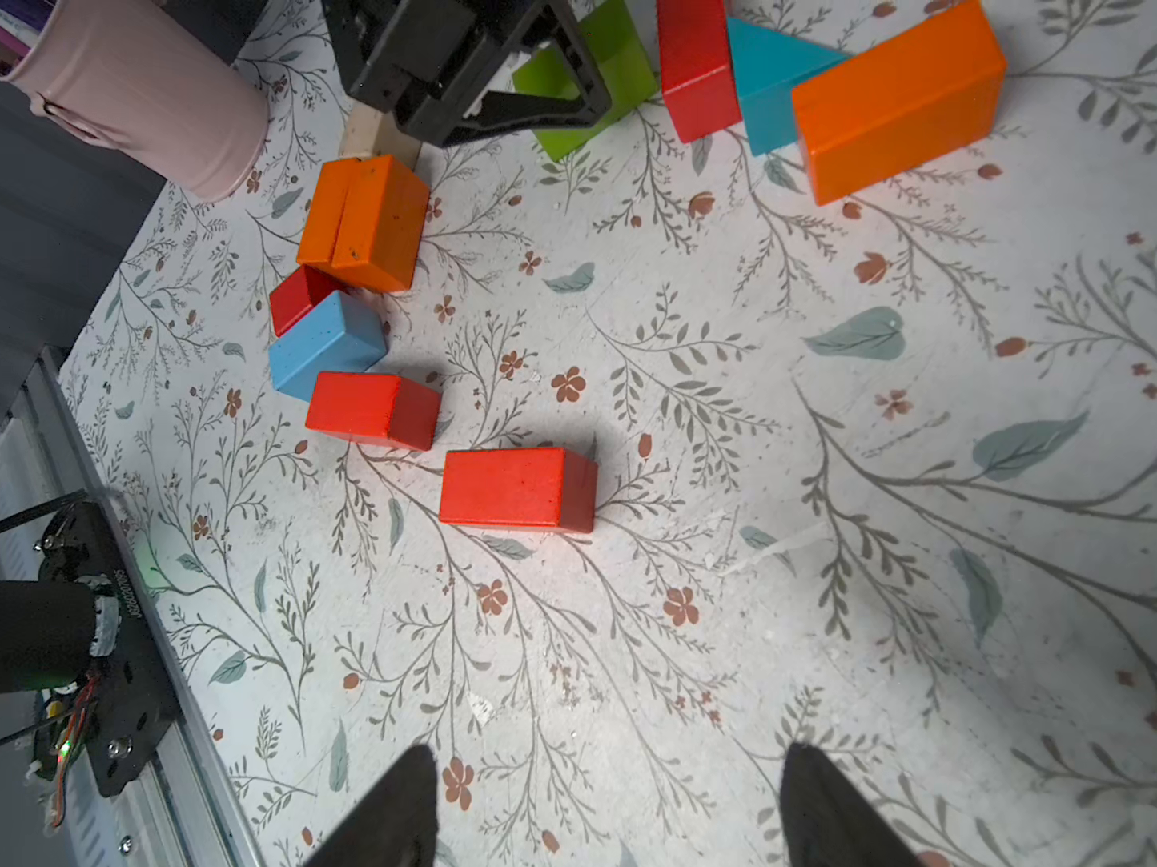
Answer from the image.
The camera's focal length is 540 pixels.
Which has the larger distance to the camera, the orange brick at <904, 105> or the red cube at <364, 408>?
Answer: The red cube is farther.
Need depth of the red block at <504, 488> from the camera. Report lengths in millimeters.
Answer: I'd estimate 215 mm.
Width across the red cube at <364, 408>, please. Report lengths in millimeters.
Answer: Around 31 mm, I'd say.
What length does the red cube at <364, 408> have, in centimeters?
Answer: It's 6.4 cm long.
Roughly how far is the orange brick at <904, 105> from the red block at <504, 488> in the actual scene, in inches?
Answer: The distance is about 7.4 in.
